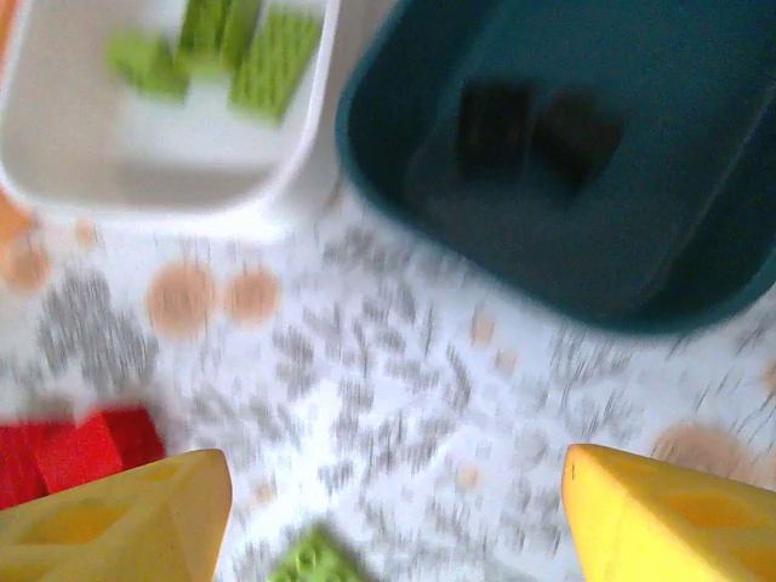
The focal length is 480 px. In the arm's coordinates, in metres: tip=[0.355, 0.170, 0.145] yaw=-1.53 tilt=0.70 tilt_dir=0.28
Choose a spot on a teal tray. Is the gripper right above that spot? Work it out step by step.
Teal tray: pixel (509, 260)
Spot straight below the gripper: (451, 432)
Offset right in the image ≈ 0.031 m
Offset up in the image ≈ 0.078 m
Image right, in the arm's axes = (cos(yaw), sin(yaw)) = (cos(-1.53), sin(-1.53)) = (0.041, -0.999)
Image up, in the arm's axes = (-sin(yaw), cos(yaw)) = (0.999, 0.041)
Move = offset right · image right + offset up · image up = 0.031 · (0.041, -0.999) + 0.078 · (0.999, 0.041) = (0.079, -0.028) m
New position = tip + move = (0.355, 0.170) + (0.079, -0.028) = (0.434, 0.142) m
Length of the move = √(0.079² + (-0.028)²) = 0.084 m
Lined up (within 0.02 m)? 0.084 ≥ 0.02, so no
